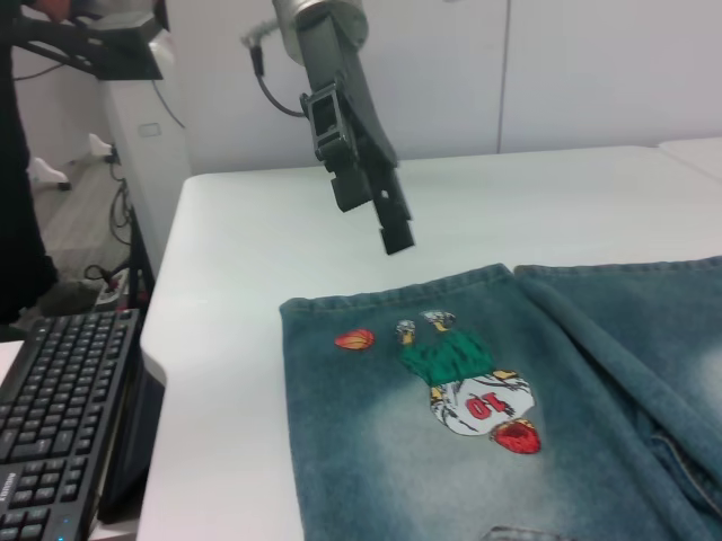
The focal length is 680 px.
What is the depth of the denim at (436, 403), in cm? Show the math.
Physical size ~ 23.3 cm
Edge pixels: (288, 403), (688, 403)
Size in the image = 688 - 288 = 400 px
Distance = focal length * physical size / size in the image = 680 * 23.3 / 400 = 39.6 cm
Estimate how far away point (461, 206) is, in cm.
71.8
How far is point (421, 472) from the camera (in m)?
0.367
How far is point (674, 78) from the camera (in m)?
0.865
